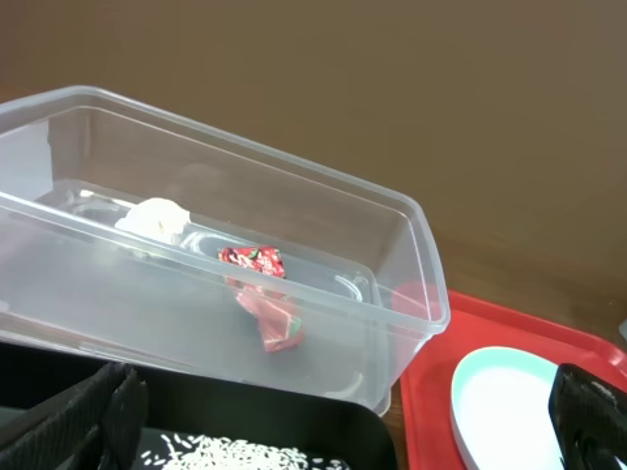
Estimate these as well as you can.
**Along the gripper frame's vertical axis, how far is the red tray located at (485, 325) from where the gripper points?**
20.9 cm down

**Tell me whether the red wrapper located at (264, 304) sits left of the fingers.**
yes

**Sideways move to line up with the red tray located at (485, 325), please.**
14.4 cm right

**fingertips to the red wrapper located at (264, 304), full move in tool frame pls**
4.7 cm left, 6.8 cm down and 12.7 cm forward

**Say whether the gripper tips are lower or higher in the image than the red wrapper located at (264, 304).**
lower

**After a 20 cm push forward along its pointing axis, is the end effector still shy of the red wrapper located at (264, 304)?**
no

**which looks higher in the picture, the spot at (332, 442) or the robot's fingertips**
the robot's fingertips

